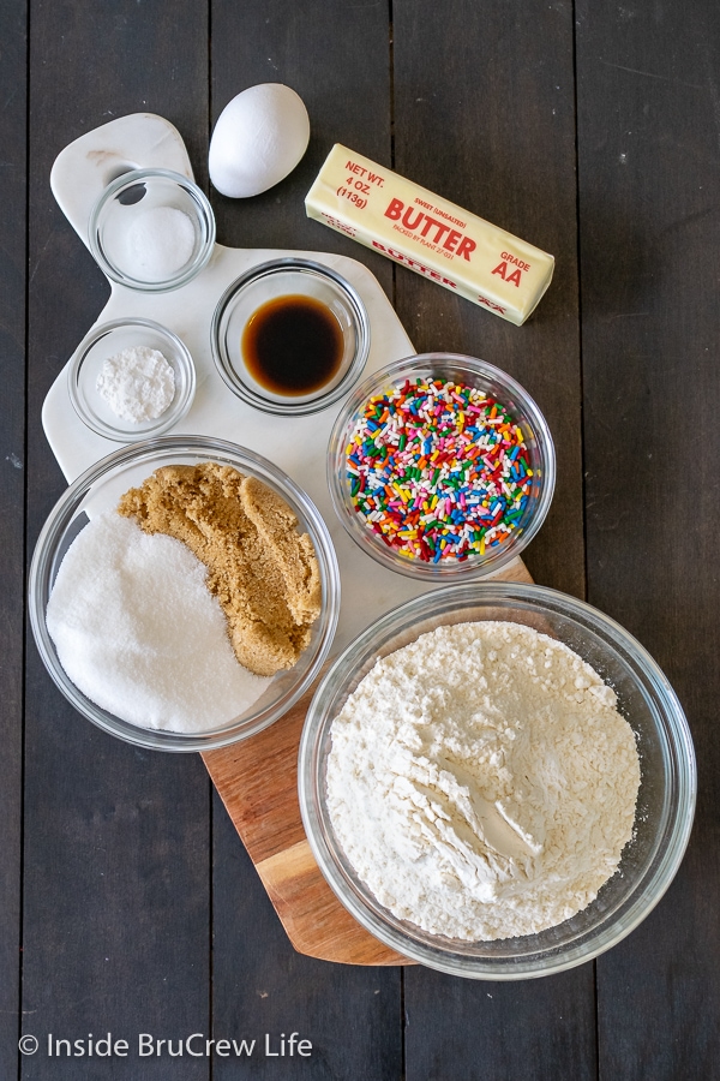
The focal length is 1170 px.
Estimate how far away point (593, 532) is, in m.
0.577
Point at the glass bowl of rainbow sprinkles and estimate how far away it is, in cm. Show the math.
Position in the image: (441, 466)
Edges: (354, 392), (527, 543)
Size in the image = sqrt((527 - 354)^2 + (543 - 392)^2) = 230 px
Physical size ≈ 10.9 cm
Distance from the camera = focal length * physical size / size in the image = 1170 * 10.9 / 230 = 55.4 cm
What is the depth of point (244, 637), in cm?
52.1
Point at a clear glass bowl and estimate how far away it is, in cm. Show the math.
Position in the image: (651, 805)
Edges: (420, 599), (611, 945)
Size in the image = sqrt((611 - 420)^2 + (945 - 599)^2) = 395 px
Physical size ≈ 17.6 cm
Distance from the camera = focal length * physical size / size in the image = 1170 * 17.6 / 395 = 52.1 cm
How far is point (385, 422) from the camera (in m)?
0.552
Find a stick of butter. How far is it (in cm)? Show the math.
Position in the image: (430, 234)
Edges: (319, 177), (540, 294)
Size in the image = sqrt((540 - 319)^2 + (294 - 177)^2) = 250 px
Physical size ≈ 11.8 cm
Distance from the camera = focal length * physical size / size in the image = 1170 * 11.8 / 250 = 55.2 cm
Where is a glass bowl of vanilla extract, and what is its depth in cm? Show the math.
Position in the image: (291, 336)
Edges: (213, 348), (369, 324)
Size in the image = sqrt((369 - 213)^2 + (348 - 324)^2) = 158 px
Physical size ≈ 7.7 cm
Distance from the camera = focal length * physical size / size in the image = 1170 * 7.7 / 158 = 57.0 cm
